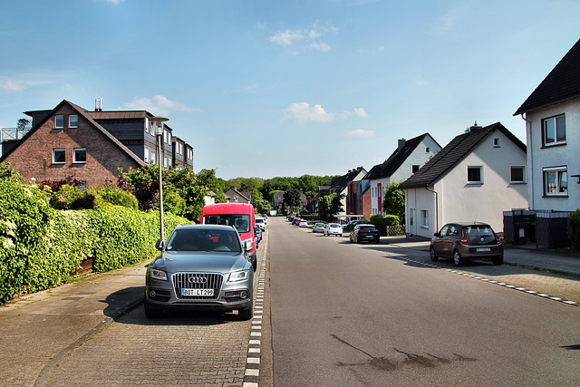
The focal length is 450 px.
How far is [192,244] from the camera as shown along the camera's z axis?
8984mm

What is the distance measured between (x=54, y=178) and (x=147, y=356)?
118 feet

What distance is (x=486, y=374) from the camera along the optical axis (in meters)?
4.89

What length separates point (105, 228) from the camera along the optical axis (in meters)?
14.0

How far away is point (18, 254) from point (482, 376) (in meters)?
8.25

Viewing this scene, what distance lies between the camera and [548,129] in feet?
78.6

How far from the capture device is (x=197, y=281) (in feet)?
24.4

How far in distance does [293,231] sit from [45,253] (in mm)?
51180

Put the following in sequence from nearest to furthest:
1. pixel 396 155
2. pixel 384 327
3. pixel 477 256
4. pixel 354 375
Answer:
1. pixel 354 375
2. pixel 384 327
3. pixel 477 256
4. pixel 396 155

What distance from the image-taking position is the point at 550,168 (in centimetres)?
2348

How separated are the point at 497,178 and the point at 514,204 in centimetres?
234

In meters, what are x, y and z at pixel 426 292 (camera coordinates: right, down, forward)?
(3.16, 2.29, 10.49)

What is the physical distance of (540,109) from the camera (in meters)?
24.1

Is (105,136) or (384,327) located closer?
(384,327)

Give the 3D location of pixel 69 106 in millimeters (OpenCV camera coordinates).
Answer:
(-18021, -7105, 36938)

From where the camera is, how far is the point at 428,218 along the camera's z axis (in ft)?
112

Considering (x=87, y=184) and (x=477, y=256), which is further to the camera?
(x=87, y=184)

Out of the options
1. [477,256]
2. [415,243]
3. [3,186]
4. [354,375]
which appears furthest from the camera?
[415,243]

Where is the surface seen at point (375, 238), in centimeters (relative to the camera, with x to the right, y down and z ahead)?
(646, 342, 3409)

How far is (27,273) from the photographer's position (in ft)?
30.5

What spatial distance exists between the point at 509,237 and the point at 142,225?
1797 centimetres

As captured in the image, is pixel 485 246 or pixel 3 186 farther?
pixel 485 246

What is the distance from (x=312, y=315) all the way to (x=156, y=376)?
369 cm
